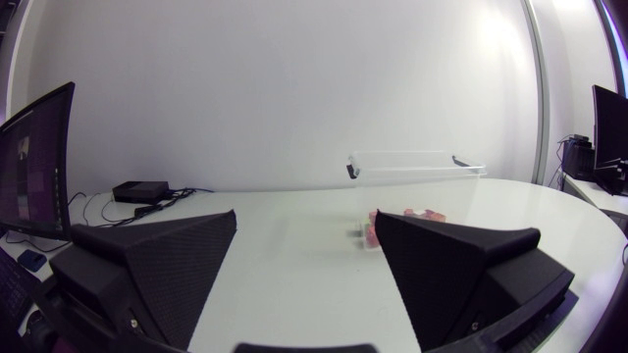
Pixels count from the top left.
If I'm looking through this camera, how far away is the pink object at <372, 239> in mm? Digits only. 411
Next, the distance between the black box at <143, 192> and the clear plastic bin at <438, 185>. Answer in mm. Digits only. 879
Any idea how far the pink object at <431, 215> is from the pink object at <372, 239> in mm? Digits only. 129
